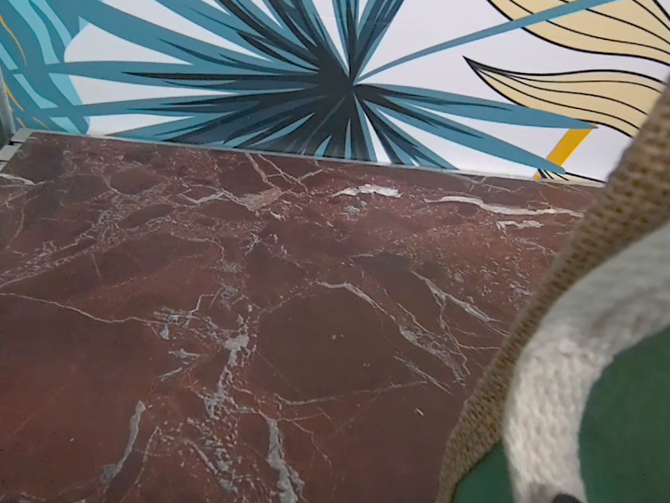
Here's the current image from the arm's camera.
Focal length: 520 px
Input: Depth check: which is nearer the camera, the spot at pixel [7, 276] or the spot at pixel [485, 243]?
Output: The spot at pixel [7, 276].
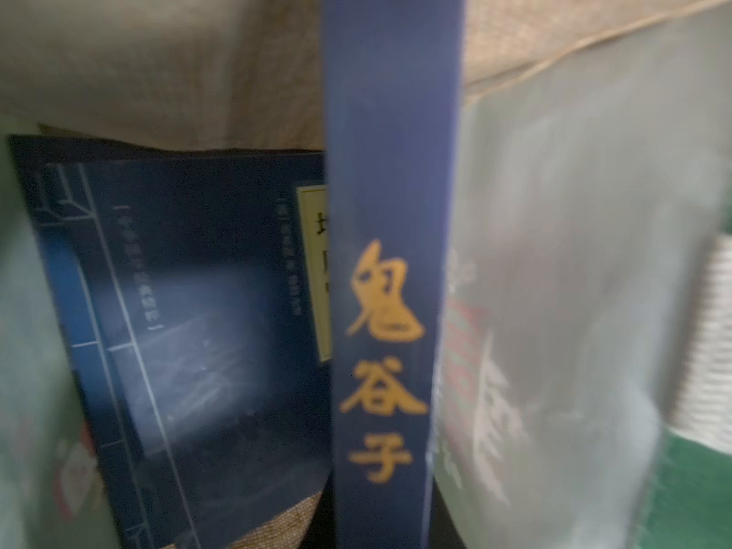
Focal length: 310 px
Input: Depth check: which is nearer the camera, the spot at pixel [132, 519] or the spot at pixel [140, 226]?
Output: The spot at pixel [140, 226].
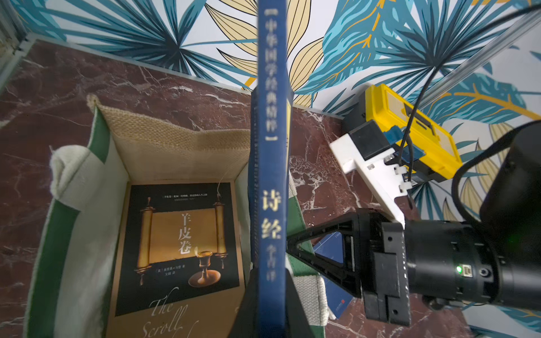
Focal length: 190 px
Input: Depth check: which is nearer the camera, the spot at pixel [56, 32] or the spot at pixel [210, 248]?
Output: The spot at pixel [210, 248].
